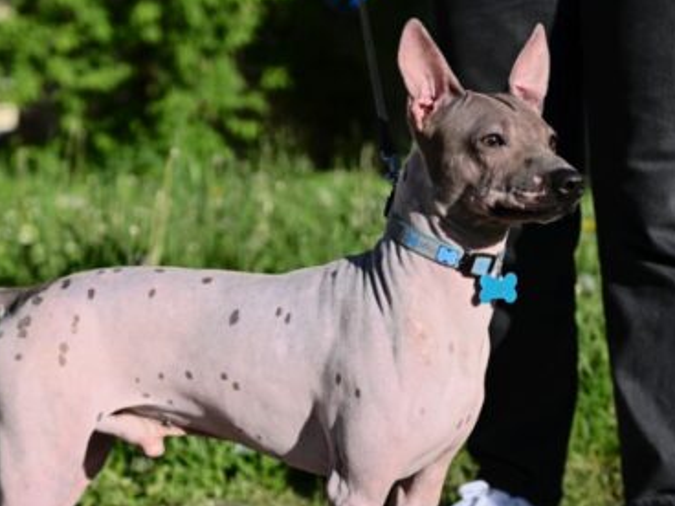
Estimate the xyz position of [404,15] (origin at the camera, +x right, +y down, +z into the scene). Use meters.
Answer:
(0.81, -2.85, 16.07)

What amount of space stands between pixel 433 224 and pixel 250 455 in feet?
5.89

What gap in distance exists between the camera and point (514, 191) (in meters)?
2.37

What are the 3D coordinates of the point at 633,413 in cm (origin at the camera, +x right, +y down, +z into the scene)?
(71, 38, 313)

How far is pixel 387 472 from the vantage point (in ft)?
8.13

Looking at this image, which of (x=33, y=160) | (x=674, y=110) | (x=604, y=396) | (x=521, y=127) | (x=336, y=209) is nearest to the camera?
(x=521, y=127)

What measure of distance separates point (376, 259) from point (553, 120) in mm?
949

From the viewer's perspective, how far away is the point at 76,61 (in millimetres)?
14183

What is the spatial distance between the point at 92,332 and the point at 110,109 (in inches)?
489

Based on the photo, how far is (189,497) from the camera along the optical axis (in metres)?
4.01

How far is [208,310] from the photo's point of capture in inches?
103

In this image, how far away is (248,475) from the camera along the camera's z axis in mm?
4105

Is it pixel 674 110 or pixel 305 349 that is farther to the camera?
pixel 674 110

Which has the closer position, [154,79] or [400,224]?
[400,224]

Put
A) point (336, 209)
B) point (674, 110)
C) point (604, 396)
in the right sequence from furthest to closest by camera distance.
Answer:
point (336, 209) > point (604, 396) > point (674, 110)

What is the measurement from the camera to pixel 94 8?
14.0m

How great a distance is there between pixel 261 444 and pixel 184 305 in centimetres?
32

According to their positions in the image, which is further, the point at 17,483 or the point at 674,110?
the point at 674,110

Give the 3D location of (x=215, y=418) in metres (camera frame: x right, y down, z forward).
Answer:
(-0.25, 0.33, 2.64)

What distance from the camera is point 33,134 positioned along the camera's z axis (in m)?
15.6

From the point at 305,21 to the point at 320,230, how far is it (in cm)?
1031

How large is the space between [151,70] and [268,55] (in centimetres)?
149

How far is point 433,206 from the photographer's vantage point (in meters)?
2.55
